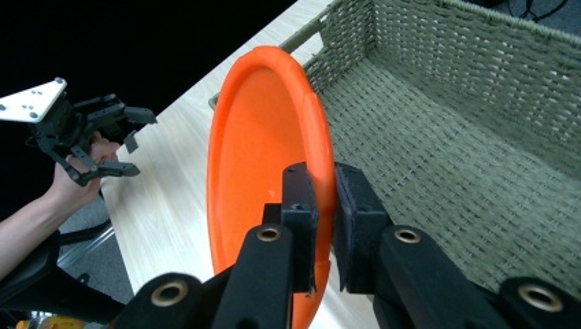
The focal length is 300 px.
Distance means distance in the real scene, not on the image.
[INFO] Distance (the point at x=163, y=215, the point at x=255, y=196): 12 inches
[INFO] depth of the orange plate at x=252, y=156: 8 inches
